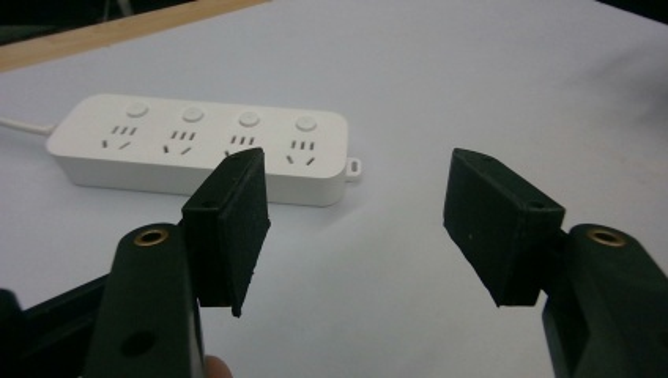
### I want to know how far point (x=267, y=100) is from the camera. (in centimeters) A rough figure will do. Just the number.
32

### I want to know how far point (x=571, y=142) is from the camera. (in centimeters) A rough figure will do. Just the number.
30

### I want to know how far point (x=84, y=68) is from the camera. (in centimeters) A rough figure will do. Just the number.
34

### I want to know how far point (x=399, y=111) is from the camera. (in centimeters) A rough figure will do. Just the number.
32

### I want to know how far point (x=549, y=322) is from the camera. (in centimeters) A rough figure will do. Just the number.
8

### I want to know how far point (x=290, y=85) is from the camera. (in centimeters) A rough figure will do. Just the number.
34

